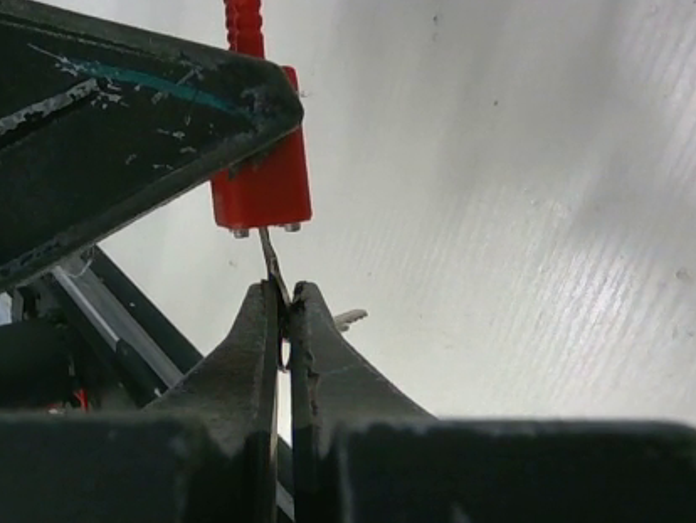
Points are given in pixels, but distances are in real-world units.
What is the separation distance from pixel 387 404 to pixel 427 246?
5.83 inches

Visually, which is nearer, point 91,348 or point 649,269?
point 649,269

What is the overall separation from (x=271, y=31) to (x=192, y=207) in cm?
10.2

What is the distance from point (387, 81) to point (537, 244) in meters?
0.077

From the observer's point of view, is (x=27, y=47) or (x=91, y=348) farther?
(x=91, y=348)

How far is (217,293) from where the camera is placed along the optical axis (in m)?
0.320

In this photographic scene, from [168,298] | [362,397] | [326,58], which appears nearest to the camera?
[362,397]

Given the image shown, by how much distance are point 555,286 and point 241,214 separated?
11.1 centimetres

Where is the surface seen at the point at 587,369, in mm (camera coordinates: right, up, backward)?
(68, -31, -196)

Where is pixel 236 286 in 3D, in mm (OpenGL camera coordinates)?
(-53, -12, -307)

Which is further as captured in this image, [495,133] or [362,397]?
[495,133]

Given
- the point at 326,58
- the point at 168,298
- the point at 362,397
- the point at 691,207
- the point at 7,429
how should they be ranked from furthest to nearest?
1. the point at 168,298
2. the point at 326,58
3. the point at 691,207
4. the point at 362,397
5. the point at 7,429

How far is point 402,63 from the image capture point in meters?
0.222

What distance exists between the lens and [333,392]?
0.087m

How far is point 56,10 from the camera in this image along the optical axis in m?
0.104

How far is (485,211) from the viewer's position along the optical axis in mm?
210

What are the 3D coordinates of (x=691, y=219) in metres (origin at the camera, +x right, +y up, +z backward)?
(0.086, 0.011, -0.170)

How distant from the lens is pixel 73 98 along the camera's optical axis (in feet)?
0.350

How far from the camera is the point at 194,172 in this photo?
0.370 ft

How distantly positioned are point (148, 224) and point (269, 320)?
0.260 m

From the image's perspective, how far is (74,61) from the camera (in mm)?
107

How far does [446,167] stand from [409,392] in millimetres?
83

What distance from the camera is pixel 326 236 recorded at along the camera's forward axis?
260 mm
